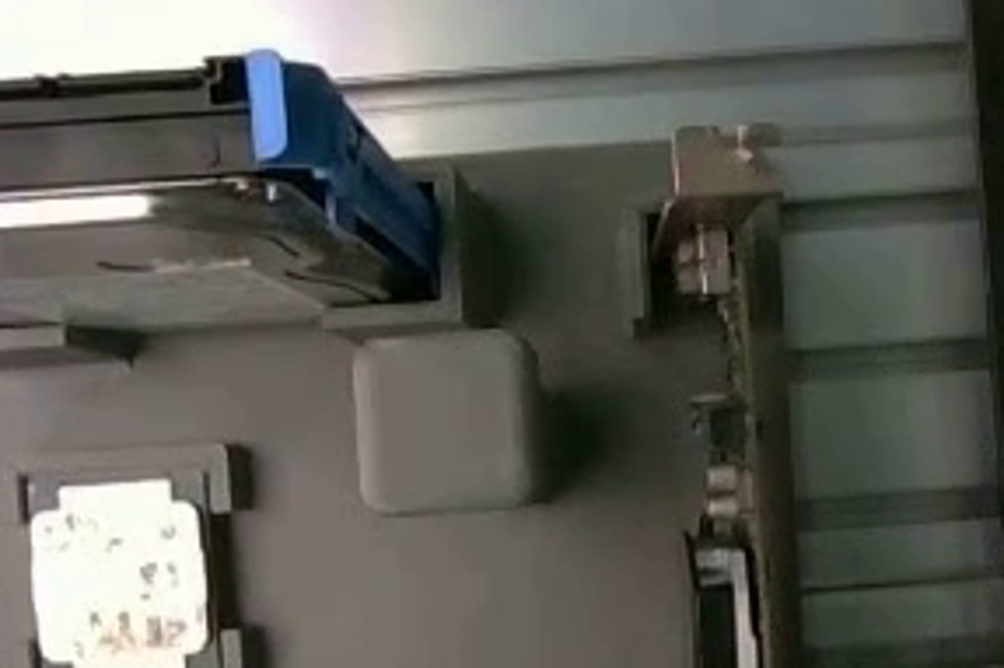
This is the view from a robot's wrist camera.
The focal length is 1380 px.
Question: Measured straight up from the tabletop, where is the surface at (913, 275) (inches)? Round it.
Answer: Relative to the tabletop, the height of the surface at (913, 275) is 0 inches.

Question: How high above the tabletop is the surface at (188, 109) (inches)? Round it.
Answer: Measured up from the tabletop, the surface at (188, 109) is at 6 inches.

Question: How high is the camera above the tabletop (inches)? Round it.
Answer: The lens's height over the tabletop is 14 inches.

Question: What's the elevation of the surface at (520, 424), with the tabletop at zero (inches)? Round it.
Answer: Relative to the tabletop, the height of the surface at (520, 424) is 6 inches.

